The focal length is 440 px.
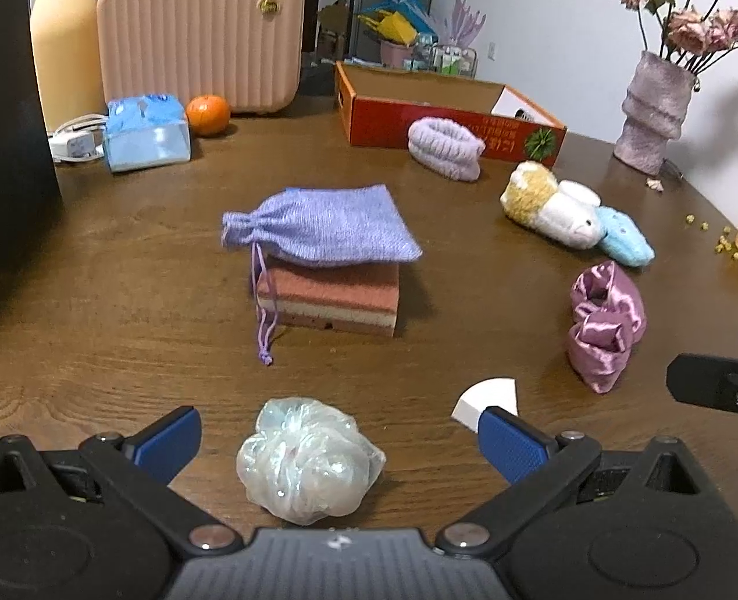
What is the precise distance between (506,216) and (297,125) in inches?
12.91

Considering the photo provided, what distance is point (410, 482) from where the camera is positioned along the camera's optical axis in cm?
23.3

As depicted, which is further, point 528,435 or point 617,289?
point 617,289

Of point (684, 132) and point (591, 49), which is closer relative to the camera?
point (684, 132)

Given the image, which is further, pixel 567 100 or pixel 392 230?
pixel 567 100

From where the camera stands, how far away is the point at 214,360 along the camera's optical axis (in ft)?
0.905

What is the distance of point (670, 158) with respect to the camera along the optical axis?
84.8 cm

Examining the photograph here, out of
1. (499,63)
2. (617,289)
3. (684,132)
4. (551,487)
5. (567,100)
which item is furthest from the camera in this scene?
(499,63)

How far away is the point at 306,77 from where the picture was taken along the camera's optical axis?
125.1 cm

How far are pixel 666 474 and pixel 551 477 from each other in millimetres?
34

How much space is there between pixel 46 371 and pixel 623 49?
1450 mm

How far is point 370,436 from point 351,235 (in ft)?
0.421

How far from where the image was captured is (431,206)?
46.1 centimetres

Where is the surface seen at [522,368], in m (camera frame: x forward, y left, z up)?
(0.309, -0.115, -0.051)

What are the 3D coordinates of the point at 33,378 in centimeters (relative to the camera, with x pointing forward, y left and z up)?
(23.4, 23.4, -5.5)

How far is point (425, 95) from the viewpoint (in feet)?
2.400

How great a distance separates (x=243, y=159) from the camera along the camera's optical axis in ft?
1.629

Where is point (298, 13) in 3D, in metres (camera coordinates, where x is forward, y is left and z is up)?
(0.507, 0.092, 0.400)

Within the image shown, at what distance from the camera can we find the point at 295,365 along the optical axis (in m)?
0.284

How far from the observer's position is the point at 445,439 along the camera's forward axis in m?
0.257

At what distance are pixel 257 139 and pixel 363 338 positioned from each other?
1.195 ft

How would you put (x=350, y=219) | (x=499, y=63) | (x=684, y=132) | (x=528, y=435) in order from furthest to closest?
(x=499, y=63)
(x=684, y=132)
(x=350, y=219)
(x=528, y=435)

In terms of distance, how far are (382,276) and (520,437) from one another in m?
0.208
